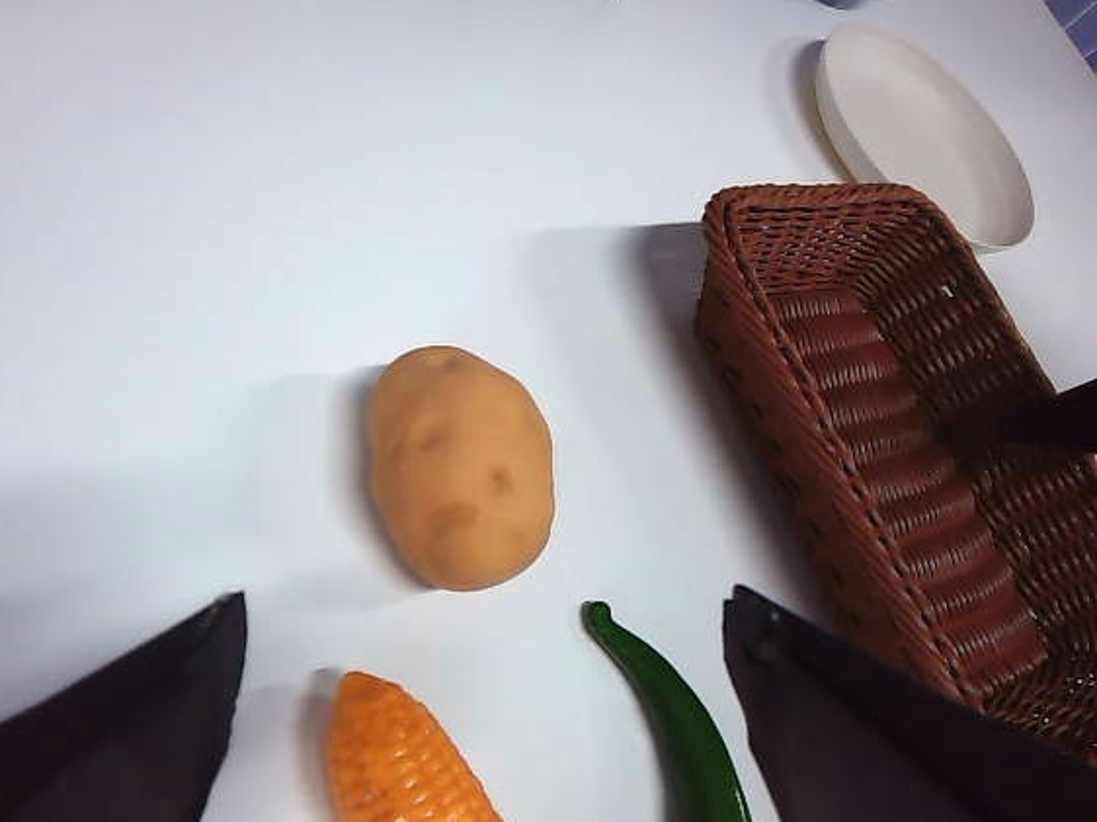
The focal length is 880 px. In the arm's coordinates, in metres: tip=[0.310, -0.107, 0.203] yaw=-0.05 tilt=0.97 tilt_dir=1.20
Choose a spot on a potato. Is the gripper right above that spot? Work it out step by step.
Potato: at (457, 469)
Spot straight below the gripper: (242, 809)
Offset right in the image ≈ 0.043 m
Offset up in the image ≈ 0.097 m
Image right, in the arm's axes = (cos(yaw), sin(yaw)) = (cos(-0.05), sin(-0.05)) = (0.999, -0.050)
Image up, in the arm's axes = (-sin(yaw), cos(yaw)) = (0.050, 0.999)
Move = offset right × image right + offset up × image up = 0.043 × (0.999, -0.050) + 0.097 × (0.050, 0.999) = (0.048, 0.095) m
New position = tip + move = (0.310, -0.107) + (0.048, 0.095) = (0.358, -0.012) m
Distance to move = √(0.048² + 0.095²) = 0.106 m
Lined up (within 0.02 m)? 0.106 ≥ 0.02, so no
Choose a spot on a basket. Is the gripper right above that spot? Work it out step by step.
Basket: at (883, 442)
Spot straight below the gripper: (242, 809)
Offset right in the image ≈ 0.297 m
Offset up in the image ≈ 0.192 m
Image right, in the arm's axes = (cos(yaw), sin(yaw)) = (cos(-0.05), sin(-0.05)) = (0.999, -0.050)
Image up, in the arm's axes = (-sin(yaw), cos(yaw)) = (0.050, 0.999)
Move = offset right × image right + offset up × image up = 0.297 × (0.999, -0.050) + 0.192 × (0.050, 0.999) = (0.306, 0.177) m
New position = tip + move = (0.310, -0.107) + (0.306, 0.177) = (0.616, 0.070) m
Distance to move = √(0.306² + 0.177²) = 0.354 m
Lined up (within 0.02 m)? 0.354 ≥ 0.02, so no
